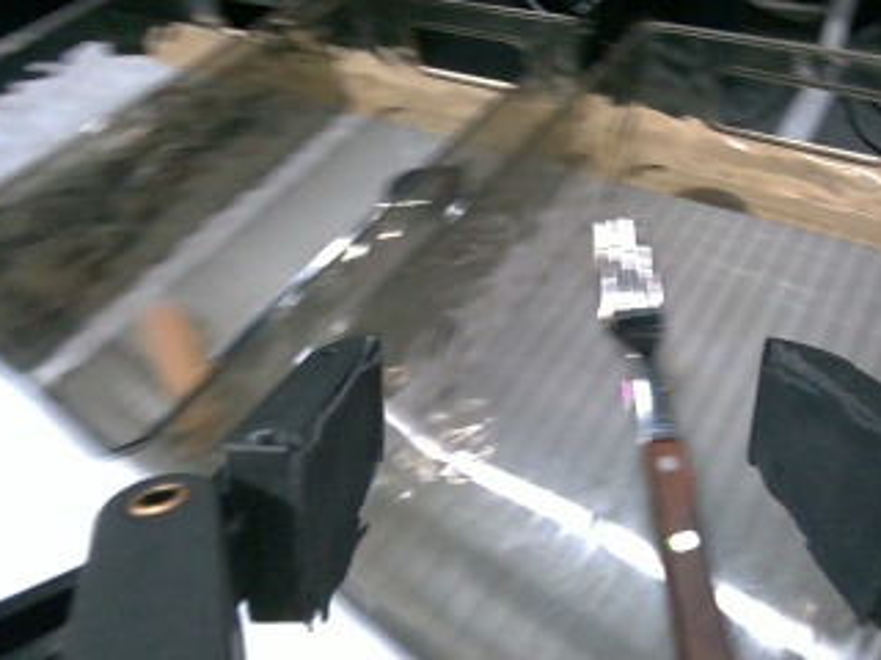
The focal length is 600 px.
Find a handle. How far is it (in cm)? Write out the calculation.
Position in the image: (673, 482)
Endpoints: (662, 555), (706, 547)
Apparent span = √((706 − 662)² + (555 − 547)²) = 45 px
Physical span ≈ 1.4 cm
Depth = focal length × physical span ÷ apparent span = 600 × 1.4 ÷ 45 = 18.7 cm
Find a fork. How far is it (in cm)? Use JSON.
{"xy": [629, 284], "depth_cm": 26.9}
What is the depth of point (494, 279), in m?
0.25
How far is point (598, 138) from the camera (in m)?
0.29
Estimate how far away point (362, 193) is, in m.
0.34
